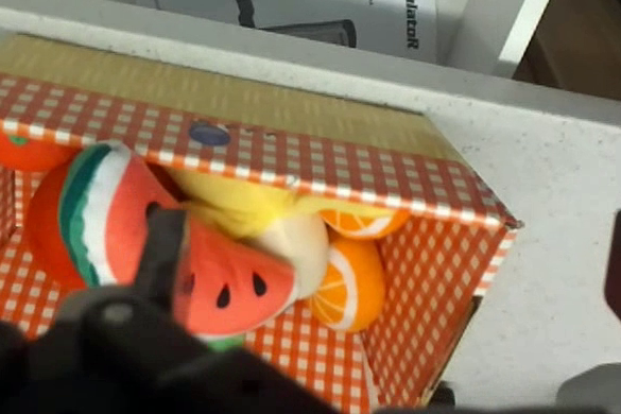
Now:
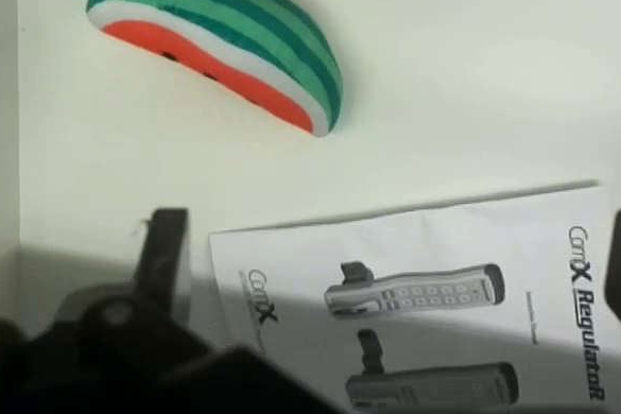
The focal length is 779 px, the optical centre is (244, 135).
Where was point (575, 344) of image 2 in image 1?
[401, 4]
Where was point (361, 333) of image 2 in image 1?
out of view
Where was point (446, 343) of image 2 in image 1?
[304, 3]
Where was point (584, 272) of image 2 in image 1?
out of view
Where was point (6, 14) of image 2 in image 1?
out of view
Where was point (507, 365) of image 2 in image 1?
[349, 22]
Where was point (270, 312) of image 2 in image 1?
out of view
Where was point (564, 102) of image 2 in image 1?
out of view
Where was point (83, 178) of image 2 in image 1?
out of view
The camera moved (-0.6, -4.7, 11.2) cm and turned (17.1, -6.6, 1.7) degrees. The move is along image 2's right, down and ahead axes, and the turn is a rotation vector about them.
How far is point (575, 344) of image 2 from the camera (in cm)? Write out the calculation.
Match in image 1: (401, 4)
Lens distortion: small
With the camera's turn undone = (401, 4) rotated by (-17.1, 6.6, -1.7) degrees = (496, 232)
Disparity in y = 232 - 344 = -112 px
Pixels from centre = 232 - 135 = 97 px
Depth = (focal length · move down - pixels from centre · move ahead) / disparity = (779 · (-4.7) - 97 · 11.2) / (-112) = (-3661.3 - 1086.4) / (-112) = -4747.7 / (-112) = 42.4 cm
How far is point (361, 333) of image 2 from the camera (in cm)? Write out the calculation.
Match in image 1: out of view, so can't triangulate
Estimated depth ≈ 44.1 cm
